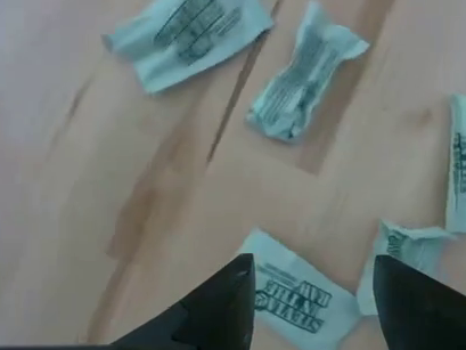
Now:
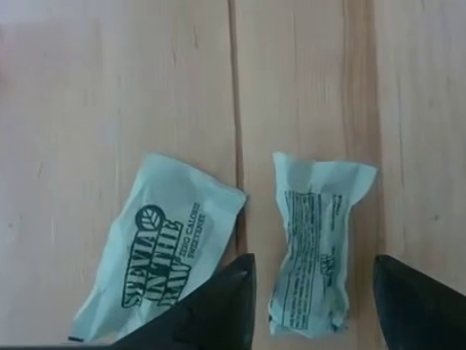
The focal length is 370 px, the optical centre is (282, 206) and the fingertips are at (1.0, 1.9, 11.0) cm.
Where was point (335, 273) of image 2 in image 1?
[310, 98]
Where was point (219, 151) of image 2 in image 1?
out of view
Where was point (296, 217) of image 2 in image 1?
[305, 47]
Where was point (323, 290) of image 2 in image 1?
[296, 104]
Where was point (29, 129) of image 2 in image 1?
out of view
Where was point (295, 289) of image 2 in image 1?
[280, 93]
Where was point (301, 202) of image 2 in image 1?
[313, 39]
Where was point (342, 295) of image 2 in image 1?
[306, 116]
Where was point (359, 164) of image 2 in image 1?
[359, 38]
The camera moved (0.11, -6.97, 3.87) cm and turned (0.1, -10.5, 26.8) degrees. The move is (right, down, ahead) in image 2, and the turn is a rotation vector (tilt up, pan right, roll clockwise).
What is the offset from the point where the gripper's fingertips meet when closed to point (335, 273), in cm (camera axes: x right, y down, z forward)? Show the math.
Same point in image 1: (310, 98)
Lens distortion: small
Without the rotation = (310, 98) rotated by (-0.1, 10.5, -26.8) degrees = (324, 80)
Shift in y = 80 - 273 = -193 px
Pixels from centre = 80 - 206 = -126 px
Depth = (focal length * move down - pixels from centre * move ahead) / shift = (370 * (-6.97) - (-126) * 3.87) / (-193) = (-2578.9 - (-487.62)) / (-193) = -2091.28 / (-193) = 10.8 cm
Right of the camera = (x - centre x) * depth / focal length = (335 - 282) * 10.8 / 370 = 1.5 cm
Down from the camera = (y - centre y) * depth / focal length = (273 - 206) * 10.8 / 370 = 2.0 cm
From the fingertips = (right, down, depth) - fingertips = (1.5, 2.0, 10.8) - (1.0, 1.9, 11.0) = (0.5, 0.1, -0.2) cm
If I closed now, would that point be between the fingertips? yes
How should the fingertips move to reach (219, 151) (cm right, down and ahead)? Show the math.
Same point in image 1: out of view, so can't triangulate
Estimated depth: about 11.6 cm
Right of the camera = (x - centre x) * depth / focal length = (219 - 282) * 11.6 / 370 = -2.0 cm
Down from the camera = (y - centre y) * depth / focal length = (151 - 206) * 11.6 / 370 = -1.7 cm
From the fingertips = (right, down, depth) - fingertips = (-2.0, -1.7, 11.6) - (1.0, 1.9, 11.0) = (-3.0, -3.6, 0.6) cm
If I closed now, would that point be between the fingertips? no
